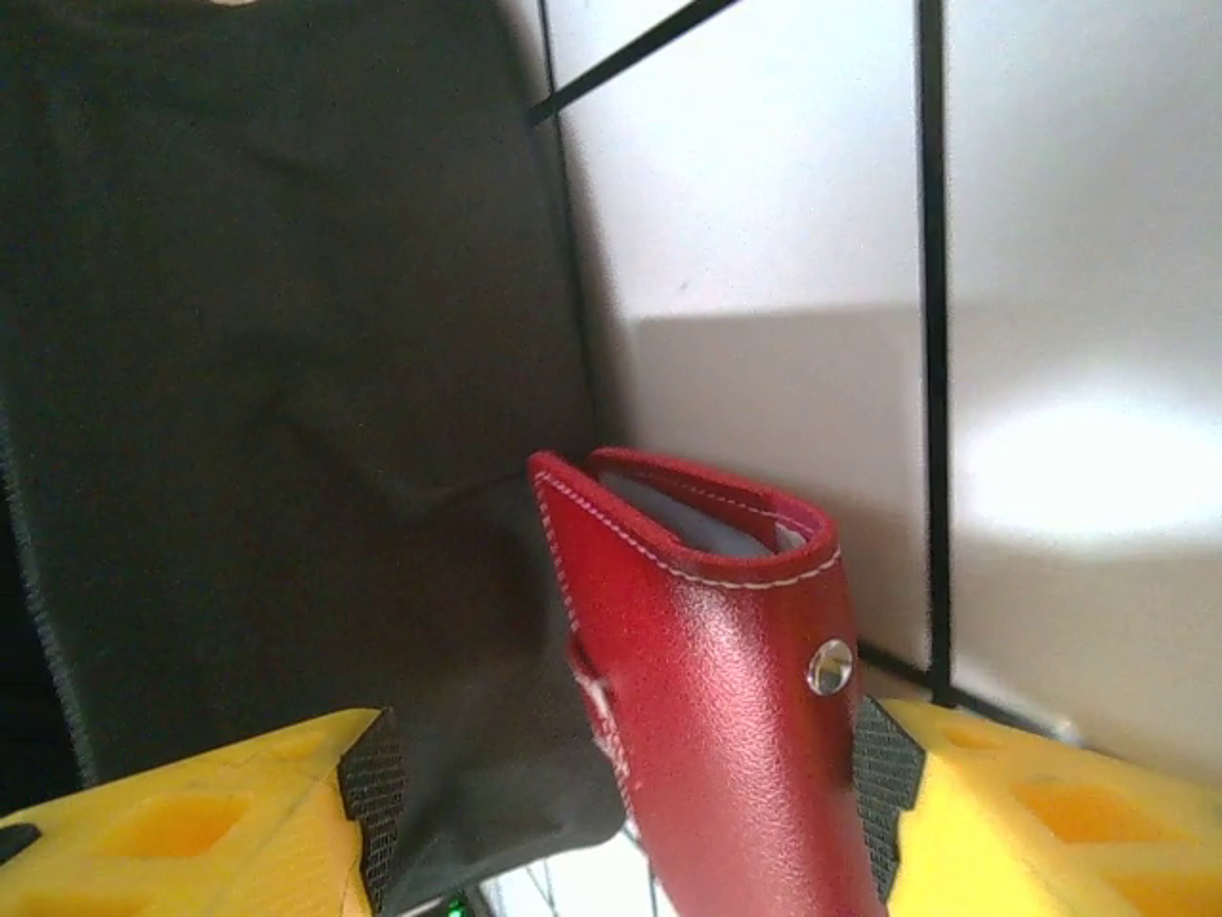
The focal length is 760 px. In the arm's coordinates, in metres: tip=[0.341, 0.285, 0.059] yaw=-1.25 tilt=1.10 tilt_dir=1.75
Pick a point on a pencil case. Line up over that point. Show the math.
Pencil case: at (716, 707)
Going straight down, the gripper lands at: (728, 707)
Gap right in the image ≈ -0.003 m
Gap up in the image ≈ -0.001 m
Image right, in the arm's axes = (cos(yaw), sin(yaw)) = (cos(-1.25), sin(-1.25)) = (0.315, -0.949)
Image up, in the arm's axes = (-sin(yaw), cos(yaw)) = (0.949, 0.315)
Move = gap right × image right + gap up × image up = -0.003 × (0.315, -0.949) + (-0.001) × (0.949, 0.315) = (-0.002, 0.003) m
Goal = tip + move = (0.341, 0.285) + (-0.002, 0.003) = (0.339, 0.288) m
Length of the move = √((-0.002)² + 0.003²) = 0.004 m
Lined up to begin with (within 0.02 m)? 0.004 < 0.02, so yes
